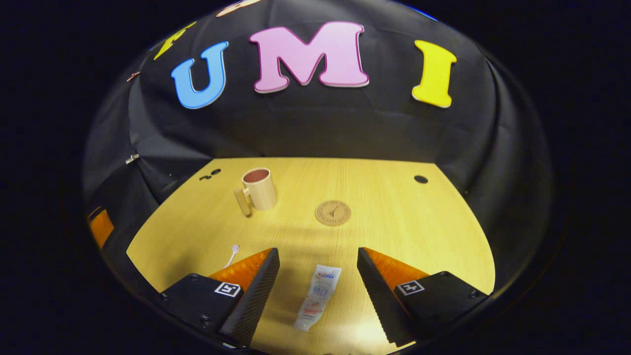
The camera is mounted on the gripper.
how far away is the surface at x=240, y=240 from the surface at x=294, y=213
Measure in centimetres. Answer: It's about 15.2cm.
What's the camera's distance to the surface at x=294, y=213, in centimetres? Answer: Roughly 38.5cm.
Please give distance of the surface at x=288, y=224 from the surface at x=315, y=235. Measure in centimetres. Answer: I'd say 7.4cm.
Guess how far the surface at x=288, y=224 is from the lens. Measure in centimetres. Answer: It's about 35.4cm away.
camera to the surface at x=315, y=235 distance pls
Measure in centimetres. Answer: The depth is 32.2cm.
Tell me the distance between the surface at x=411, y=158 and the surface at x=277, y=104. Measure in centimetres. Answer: Around 58.7cm, point to point.
